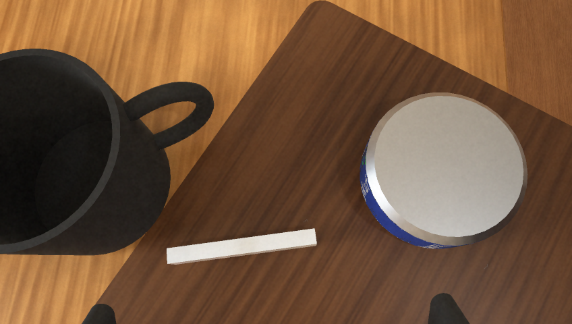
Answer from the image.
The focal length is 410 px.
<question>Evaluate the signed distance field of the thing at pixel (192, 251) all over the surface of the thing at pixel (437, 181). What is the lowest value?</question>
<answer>Roughly 3.5 cm.</answer>
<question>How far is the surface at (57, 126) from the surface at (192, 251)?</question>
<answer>Roughly 11.9 cm.</answer>
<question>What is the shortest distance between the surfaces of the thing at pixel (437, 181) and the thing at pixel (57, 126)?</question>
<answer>Roughly 8.8 cm.</answer>
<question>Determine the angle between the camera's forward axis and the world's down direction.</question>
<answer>Roughly 16 degrees.</answer>
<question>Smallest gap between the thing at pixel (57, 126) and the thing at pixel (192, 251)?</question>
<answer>Roughly 2.0 cm.</answer>
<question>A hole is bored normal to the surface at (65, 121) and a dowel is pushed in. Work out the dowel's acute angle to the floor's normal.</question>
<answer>Roughly 87 degrees.</answer>
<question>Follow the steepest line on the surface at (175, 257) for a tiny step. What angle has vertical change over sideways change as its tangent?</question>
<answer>Roughly 0 degrees.</answer>
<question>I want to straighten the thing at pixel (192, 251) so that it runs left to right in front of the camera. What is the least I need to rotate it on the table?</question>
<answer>Roughly 7 degrees.</answer>
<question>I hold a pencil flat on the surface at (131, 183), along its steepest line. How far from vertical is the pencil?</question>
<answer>Roughly 2 degrees.</answer>
